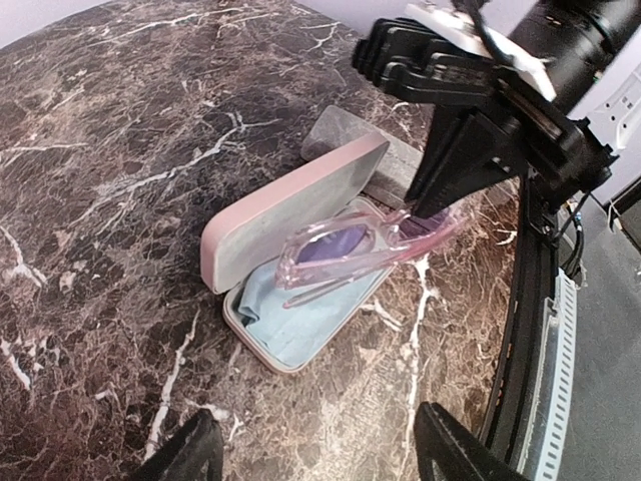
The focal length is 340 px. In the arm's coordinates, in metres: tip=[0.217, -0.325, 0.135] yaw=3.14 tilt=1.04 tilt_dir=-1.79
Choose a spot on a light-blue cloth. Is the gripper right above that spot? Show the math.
Light-blue cloth: at (294, 333)
Spot straight below the gripper: (252, 433)
Gap right in the picture ≈ 0.025 m
Gap up in the picture ≈ 0.069 m
Picture right, in the arm's axes = (cos(yaw), sin(yaw)) = (cos(3.14), sin(3.14)) = (-1.000, 0.002)
Picture up, in the arm's axes = (-sin(yaw), cos(yaw)) = (-0.002, -1.000)
Move = gap right × picture right + gap up × picture up = 0.025 × (-1.000, 0.002) + 0.069 × (-0.002, -1.000) = (-0.025, -0.069) m
Goal = tip + move = (0.217, -0.325) + (-0.025, -0.069) = (0.192, -0.394) m
Distance to move = √((-0.025)² + (-0.069)²) = 0.073 m
Lined up (within 0.02 m)? 0.073 ≥ 0.02, so no
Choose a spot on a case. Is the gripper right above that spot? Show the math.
Case: at (245, 235)
Spot straight below the gripper: (252, 433)
Gap right in the picture ≈ -0.021 m
Gap up in the picture ≈ 0.098 m
Picture right, in the arm's axes = (cos(yaw), sin(yaw)) = (cos(3.14), sin(3.14)) = (-1.000, 0.002)
Picture up, in the arm's axes = (-sin(yaw), cos(yaw)) = (-0.002, -1.000)
Move = gap right × picture right + gap up × picture up = -0.021 × (-1.000, 0.002) + 0.098 × (-0.002, -1.000) = (0.021, -0.098) m
Goal = tip + move = (0.217, -0.325) + (0.021, -0.098) = (0.238, -0.423) m
Distance to move = √(0.021² + (-0.098)²) = 0.100 m
Lined up (within 0.02 m)? 0.100 ≥ 0.02, so no
